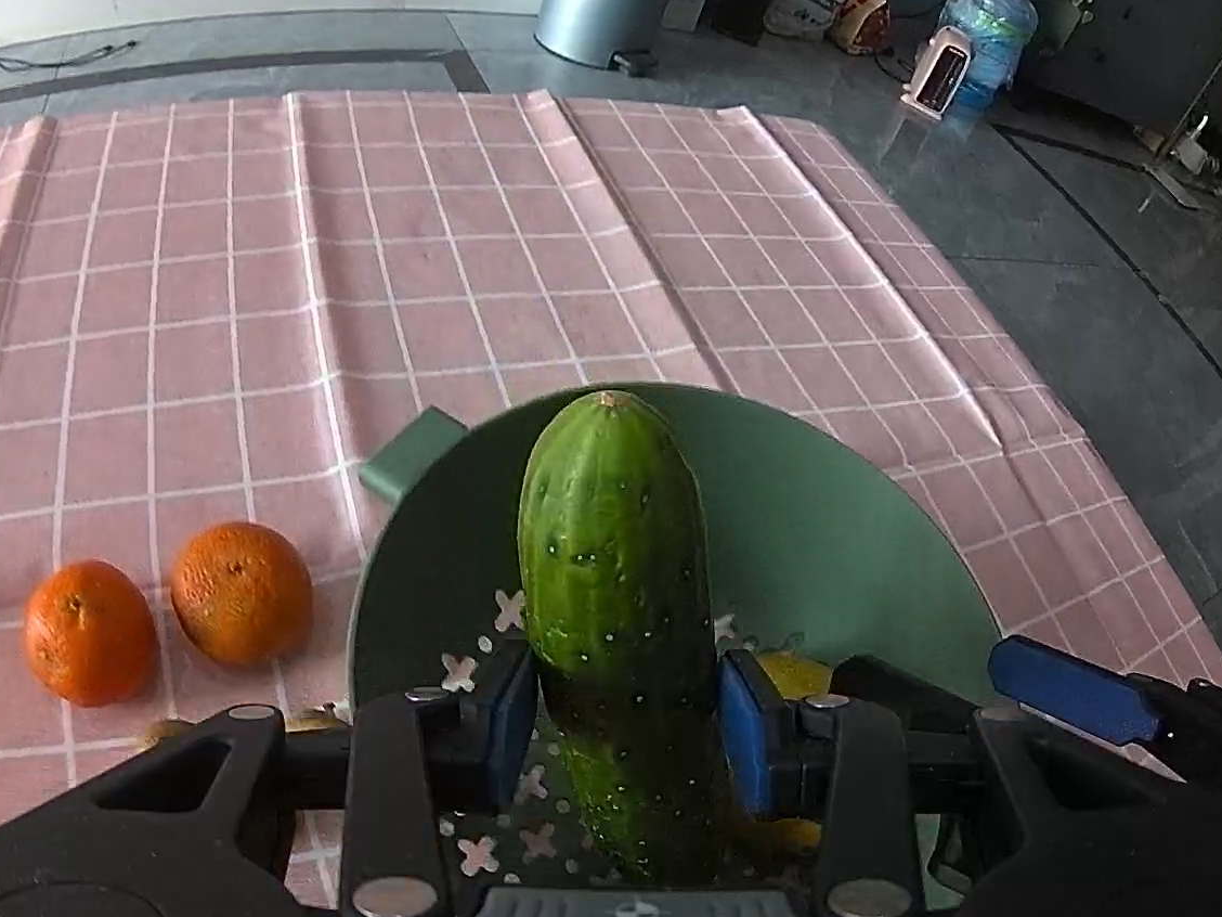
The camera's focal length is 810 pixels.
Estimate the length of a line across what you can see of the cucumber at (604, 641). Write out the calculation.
Actual size ≈ 3.1 cm
Edges: (533, 648), (712, 631)
Size in the image = √((712 - 533)² + (648 - 631)²) = 180 px
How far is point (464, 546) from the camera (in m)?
0.235
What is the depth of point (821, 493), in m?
0.274
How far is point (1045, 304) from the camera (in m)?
1.453
